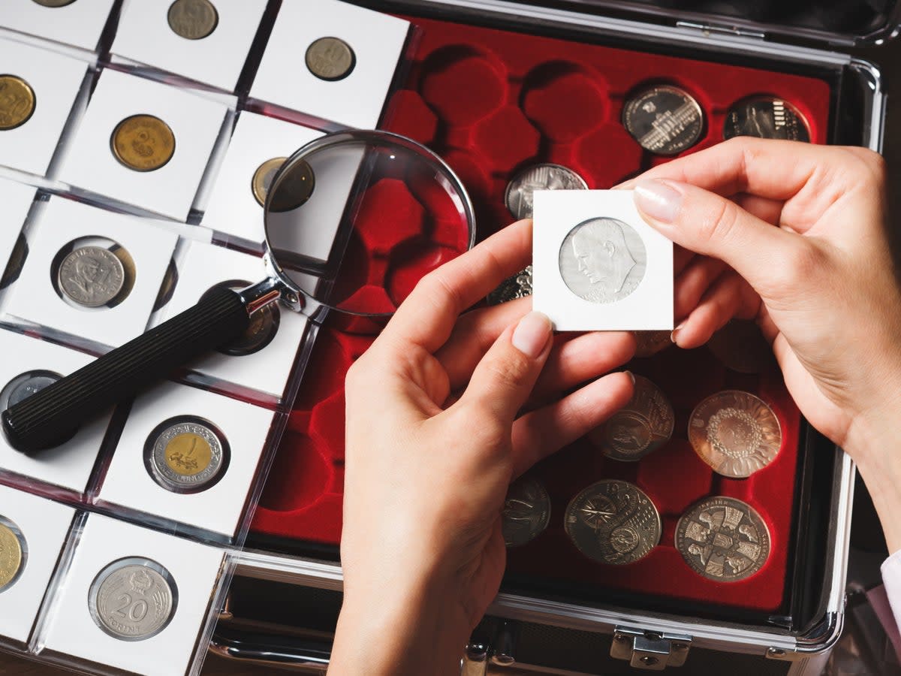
**Could you tell me the width of the silver commemorative coin at 722,539? Measure in m.**
0.03 metres

**What is the distance between the red velvet tray at 492,143 and the white coin holder square at 203,502, measured point to point? Measure in m.**
0.15 metres

**The magnifier lens at 365,220 from the silver commemorative coin at 722,539, distance? Measure in m.**
0.15 metres

**Measure the width of the white coin holder square at 203,502 from the image. Measure in m.**
0.05 metres

